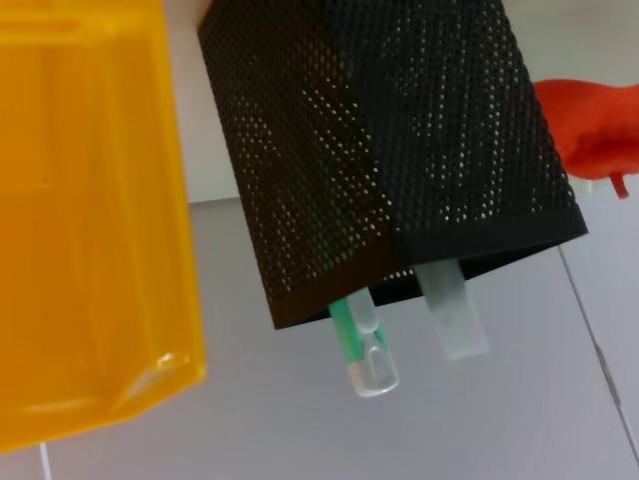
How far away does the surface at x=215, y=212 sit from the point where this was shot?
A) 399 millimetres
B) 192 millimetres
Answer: A
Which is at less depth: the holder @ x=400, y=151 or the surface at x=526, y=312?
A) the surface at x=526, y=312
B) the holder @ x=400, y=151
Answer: B
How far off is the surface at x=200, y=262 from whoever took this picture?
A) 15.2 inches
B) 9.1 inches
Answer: A
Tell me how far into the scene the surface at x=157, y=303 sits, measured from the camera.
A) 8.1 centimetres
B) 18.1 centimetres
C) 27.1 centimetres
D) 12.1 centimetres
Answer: D
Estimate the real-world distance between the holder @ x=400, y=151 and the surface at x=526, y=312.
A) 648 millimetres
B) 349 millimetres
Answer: B
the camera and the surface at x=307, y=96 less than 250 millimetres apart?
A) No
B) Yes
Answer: B
